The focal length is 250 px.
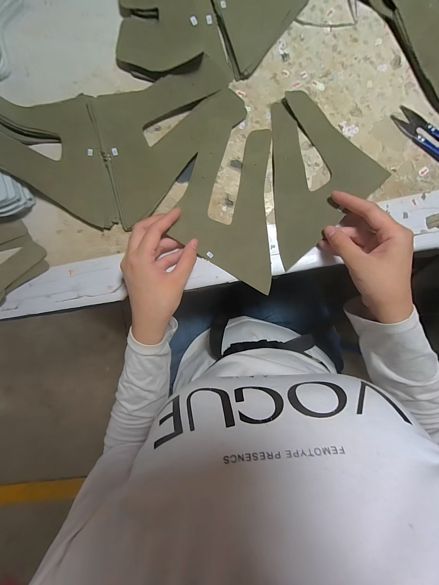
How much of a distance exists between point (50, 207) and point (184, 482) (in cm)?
34.3

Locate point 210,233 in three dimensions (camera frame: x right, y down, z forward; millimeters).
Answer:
(-11, -72, 305)

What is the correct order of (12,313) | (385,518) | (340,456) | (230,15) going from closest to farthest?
(385,518) → (340,456) → (230,15) → (12,313)

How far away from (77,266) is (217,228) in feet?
0.61

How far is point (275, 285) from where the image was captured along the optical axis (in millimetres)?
489

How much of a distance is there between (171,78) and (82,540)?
0.43 metres

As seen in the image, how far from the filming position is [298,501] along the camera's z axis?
145 millimetres

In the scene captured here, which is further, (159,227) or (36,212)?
(36,212)

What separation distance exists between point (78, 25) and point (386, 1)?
35.9 centimetres

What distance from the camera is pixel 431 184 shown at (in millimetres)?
287

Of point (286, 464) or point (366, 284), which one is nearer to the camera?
point (286, 464)

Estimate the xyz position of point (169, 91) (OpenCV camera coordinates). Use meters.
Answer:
(-0.057, -0.230, 0.284)

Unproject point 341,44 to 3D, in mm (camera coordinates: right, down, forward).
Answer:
(141, -287, 287)

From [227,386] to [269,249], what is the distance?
0.17 m

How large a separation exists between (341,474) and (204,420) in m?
0.10

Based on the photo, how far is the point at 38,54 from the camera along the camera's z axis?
311mm

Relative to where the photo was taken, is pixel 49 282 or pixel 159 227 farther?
pixel 49 282

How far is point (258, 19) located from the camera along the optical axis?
0.926 feet

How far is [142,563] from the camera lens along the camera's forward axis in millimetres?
139

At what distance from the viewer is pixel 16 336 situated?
1.29m

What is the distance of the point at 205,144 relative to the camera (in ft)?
0.95

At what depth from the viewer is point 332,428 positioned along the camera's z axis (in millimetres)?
179

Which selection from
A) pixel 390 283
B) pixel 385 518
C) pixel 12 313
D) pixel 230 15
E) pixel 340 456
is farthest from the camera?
pixel 12 313
